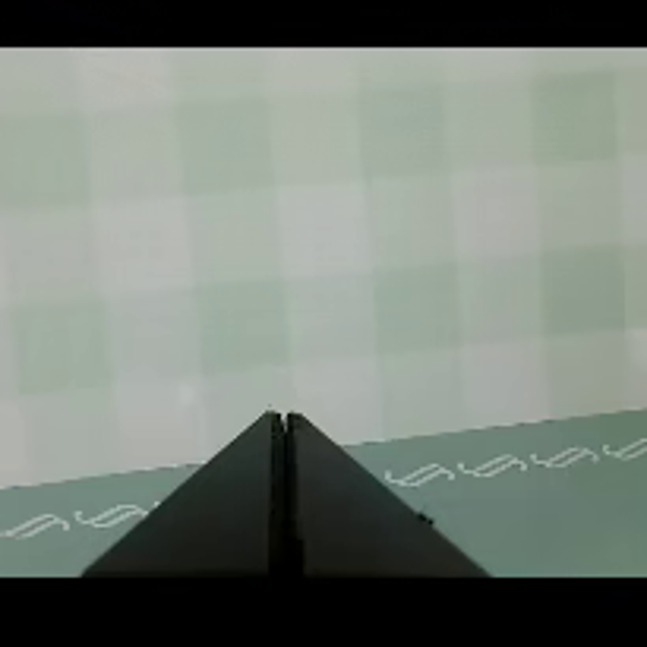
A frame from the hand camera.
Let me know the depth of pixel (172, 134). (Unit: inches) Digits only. 12.4
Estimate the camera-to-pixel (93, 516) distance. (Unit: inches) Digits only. 13.0
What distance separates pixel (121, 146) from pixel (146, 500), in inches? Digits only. 6.0
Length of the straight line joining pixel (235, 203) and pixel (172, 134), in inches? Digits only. 1.5
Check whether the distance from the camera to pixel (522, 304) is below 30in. yes
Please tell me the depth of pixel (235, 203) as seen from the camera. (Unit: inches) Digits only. 12.7
